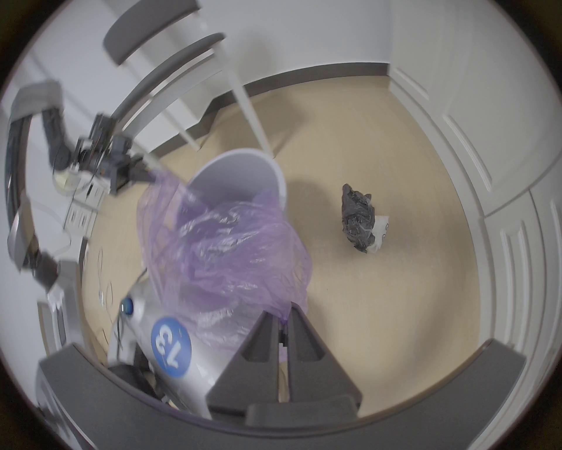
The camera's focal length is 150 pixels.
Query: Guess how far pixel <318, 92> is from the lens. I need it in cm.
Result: The camera is 64.1 cm from pixel <318, 92>.
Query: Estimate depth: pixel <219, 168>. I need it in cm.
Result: Depth: 29.9 cm.
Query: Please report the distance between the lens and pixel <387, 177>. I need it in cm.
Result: 40.7 cm from the camera.
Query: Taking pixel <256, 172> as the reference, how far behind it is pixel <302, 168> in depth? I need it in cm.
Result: That's about 20.9 cm.
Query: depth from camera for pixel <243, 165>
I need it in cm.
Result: Depth: 29.1 cm.
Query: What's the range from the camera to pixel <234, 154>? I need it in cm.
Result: I'd estimate 26.8 cm.
